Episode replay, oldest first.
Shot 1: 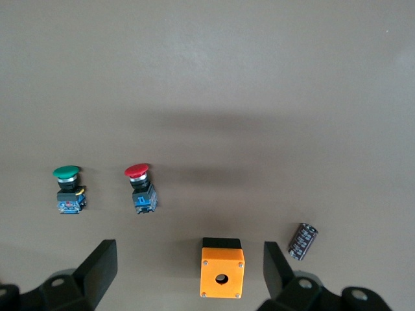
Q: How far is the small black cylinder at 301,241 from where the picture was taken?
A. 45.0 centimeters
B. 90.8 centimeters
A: A. 45.0 centimeters
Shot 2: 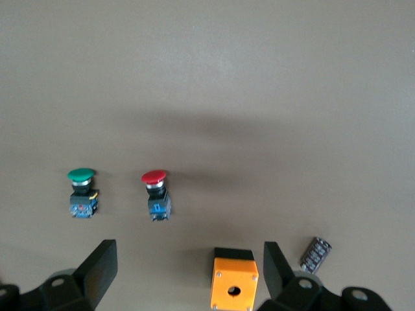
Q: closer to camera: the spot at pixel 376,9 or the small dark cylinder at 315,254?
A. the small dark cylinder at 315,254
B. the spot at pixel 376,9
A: B. the spot at pixel 376,9
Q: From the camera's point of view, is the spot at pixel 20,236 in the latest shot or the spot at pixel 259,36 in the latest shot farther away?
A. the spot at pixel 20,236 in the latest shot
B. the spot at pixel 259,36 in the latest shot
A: A. the spot at pixel 20,236 in the latest shot
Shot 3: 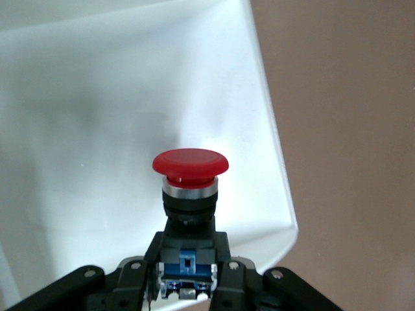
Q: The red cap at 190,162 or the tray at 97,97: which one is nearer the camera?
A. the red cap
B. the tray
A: A. the red cap
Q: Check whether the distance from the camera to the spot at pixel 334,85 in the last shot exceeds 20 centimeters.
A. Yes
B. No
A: A. Yes
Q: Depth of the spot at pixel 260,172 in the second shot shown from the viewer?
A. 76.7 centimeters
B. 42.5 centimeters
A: B. 42.5 centimeters
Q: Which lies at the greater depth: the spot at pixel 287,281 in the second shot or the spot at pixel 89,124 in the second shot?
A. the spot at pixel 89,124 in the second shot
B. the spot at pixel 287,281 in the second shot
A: A. the spot at pixel 89,124 in the second shot
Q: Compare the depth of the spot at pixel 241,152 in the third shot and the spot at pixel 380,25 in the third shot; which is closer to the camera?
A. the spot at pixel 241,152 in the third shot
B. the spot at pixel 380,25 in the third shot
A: A. the spot at pixel 241,152 in the third shot
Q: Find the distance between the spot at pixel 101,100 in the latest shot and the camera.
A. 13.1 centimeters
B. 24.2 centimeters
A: B. 24.2 centimeters
